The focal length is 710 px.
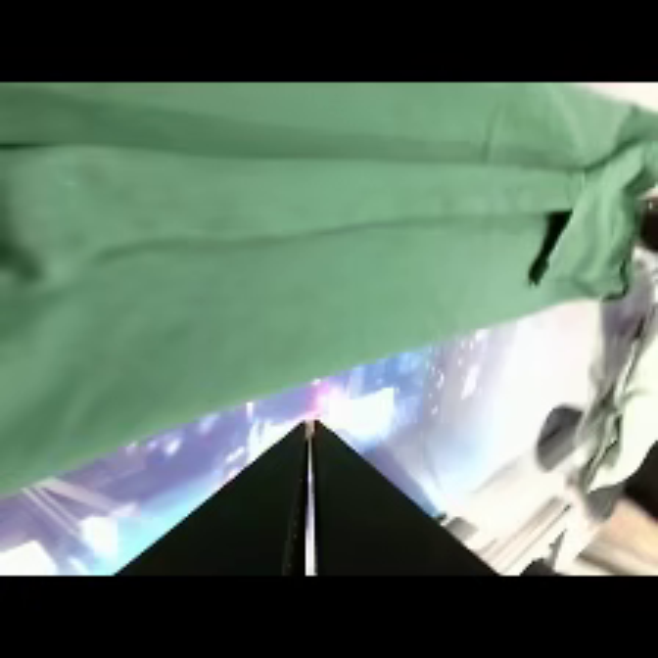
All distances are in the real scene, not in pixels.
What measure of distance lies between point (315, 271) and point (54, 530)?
0.185m

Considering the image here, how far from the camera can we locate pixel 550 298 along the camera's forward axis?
0.660m

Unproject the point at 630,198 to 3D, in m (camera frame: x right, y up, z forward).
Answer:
(0.325, 0.143, 0.710)

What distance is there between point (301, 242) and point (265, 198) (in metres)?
0.042

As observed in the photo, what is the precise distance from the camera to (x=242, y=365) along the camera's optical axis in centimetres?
36.5

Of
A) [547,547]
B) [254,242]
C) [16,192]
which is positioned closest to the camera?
[16,192]

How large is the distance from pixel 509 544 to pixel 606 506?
460 millimetres

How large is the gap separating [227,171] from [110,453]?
141 millimetres

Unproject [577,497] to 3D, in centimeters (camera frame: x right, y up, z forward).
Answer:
(39.2, -22.9, 102.4)

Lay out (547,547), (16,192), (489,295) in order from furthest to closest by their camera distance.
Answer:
(547,547) → (489,295) → (16,192)

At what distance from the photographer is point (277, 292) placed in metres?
0.369

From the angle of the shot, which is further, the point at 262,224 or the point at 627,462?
the point at 627,462

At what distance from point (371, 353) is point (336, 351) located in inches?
1.52

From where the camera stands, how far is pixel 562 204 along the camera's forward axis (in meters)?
0.587

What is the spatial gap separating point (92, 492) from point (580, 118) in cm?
47.3

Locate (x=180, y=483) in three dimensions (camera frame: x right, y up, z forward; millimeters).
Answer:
(-67, -76, 373)

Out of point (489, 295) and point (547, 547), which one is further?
point (547, 547)

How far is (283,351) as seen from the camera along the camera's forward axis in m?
0.386

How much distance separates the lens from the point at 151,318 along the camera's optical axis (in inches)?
12.32

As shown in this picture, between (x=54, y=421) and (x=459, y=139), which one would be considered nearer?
(x=54, y=421)

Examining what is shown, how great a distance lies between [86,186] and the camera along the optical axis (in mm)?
271

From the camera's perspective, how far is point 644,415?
964mm

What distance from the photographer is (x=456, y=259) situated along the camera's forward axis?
499 millimetres
